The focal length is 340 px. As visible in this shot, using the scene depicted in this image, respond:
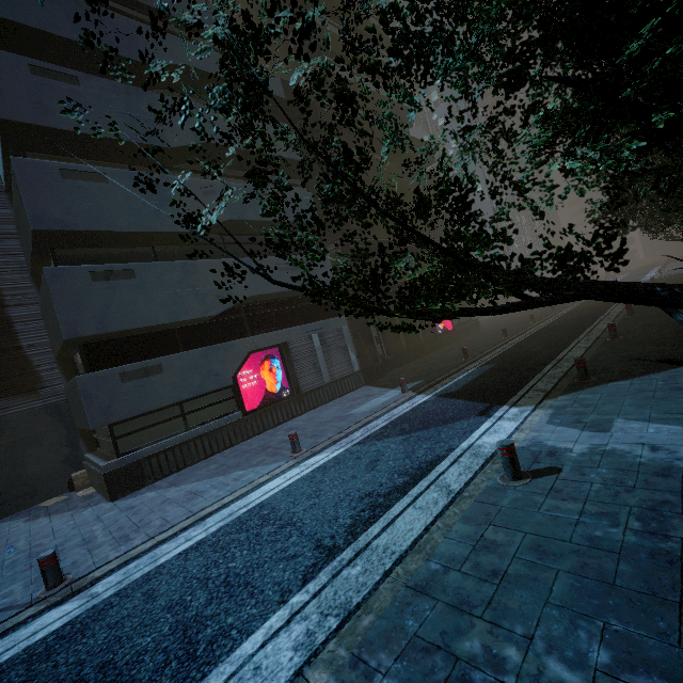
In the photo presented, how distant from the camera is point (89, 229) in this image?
9.86m

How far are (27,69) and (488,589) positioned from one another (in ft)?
50.9

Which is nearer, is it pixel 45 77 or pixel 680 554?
pixel 680 554

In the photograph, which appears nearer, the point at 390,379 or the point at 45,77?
the point at 45,77

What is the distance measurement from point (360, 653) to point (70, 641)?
3.83m

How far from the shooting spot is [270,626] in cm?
357

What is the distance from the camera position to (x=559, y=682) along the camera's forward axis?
235cm

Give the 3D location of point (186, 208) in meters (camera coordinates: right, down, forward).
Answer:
(-5.41, -4.63, 11.90)

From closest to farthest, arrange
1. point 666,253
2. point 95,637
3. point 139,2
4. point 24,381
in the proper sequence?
point 95,637 → point 24,381 → point 139,2 → point 666,253

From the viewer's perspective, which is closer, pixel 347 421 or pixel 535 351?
pixel 347 421

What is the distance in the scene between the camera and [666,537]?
3268 mm

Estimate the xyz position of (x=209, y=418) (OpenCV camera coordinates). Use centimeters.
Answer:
(-447, 262, 1158)

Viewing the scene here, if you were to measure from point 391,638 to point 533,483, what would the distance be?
2.87 metres

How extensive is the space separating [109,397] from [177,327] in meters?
3.52

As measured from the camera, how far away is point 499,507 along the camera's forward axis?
441 cm

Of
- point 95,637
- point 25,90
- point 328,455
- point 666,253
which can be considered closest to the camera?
point 95,637

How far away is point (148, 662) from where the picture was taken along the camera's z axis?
3.55 meters

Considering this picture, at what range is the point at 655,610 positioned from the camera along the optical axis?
2.63 m

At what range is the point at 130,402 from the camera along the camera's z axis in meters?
9.83

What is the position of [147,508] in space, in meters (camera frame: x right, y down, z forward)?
(-4.49, 3.87, 7.92)

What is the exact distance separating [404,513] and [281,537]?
6.33 feet

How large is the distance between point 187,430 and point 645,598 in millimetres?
11077

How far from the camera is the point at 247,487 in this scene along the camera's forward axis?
761 centimetres
